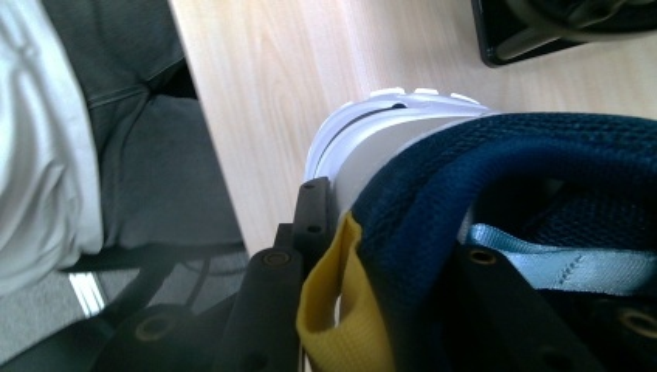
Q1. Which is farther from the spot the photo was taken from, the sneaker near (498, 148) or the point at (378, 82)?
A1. The point at (378, 82) is more distant.

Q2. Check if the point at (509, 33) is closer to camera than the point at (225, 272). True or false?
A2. true

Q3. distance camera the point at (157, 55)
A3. Estimated at 419 millimeters.

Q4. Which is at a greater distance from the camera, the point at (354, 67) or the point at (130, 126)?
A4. The point at (130, 126) is more distant.

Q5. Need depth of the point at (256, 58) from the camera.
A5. That's 288 millimeters.

